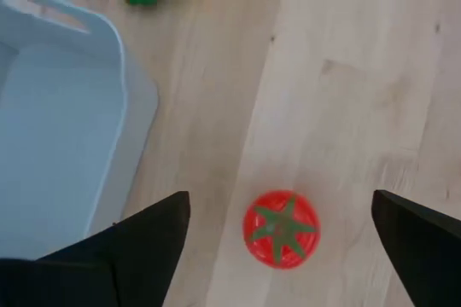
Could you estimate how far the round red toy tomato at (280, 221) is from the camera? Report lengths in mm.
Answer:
174 millimetres
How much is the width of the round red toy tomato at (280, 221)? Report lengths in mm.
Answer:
48 millimetres
